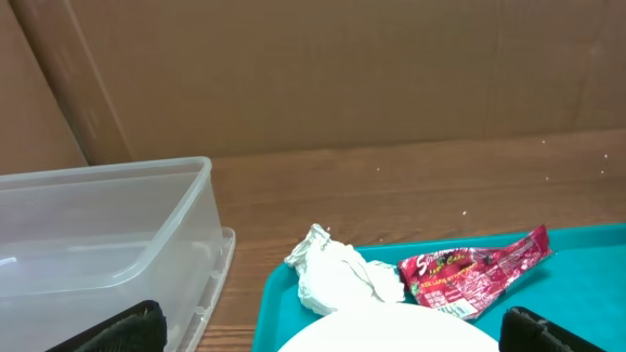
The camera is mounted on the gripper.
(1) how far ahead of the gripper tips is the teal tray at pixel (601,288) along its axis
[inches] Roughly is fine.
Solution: 6 inches
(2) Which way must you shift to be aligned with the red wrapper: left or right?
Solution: right
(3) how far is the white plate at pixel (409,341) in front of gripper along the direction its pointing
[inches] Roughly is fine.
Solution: 4 inches
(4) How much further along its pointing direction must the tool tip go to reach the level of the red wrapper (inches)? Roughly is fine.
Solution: 7 inches
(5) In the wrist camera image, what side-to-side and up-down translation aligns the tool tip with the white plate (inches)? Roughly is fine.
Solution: right: 2 inches and down: 5 inches
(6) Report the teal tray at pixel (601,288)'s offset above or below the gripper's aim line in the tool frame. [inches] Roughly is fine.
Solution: down: 5 inches
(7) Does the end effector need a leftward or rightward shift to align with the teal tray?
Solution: right
